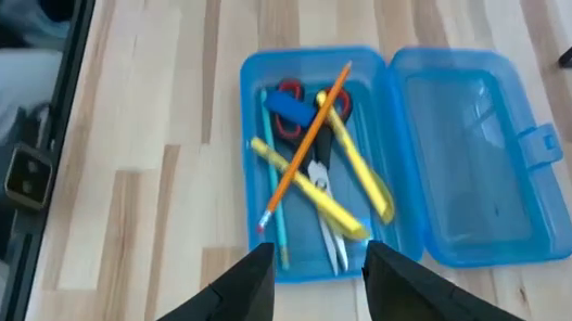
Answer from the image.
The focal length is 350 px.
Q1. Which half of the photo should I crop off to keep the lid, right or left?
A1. Left.

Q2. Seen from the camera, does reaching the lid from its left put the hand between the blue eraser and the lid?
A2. Yes.

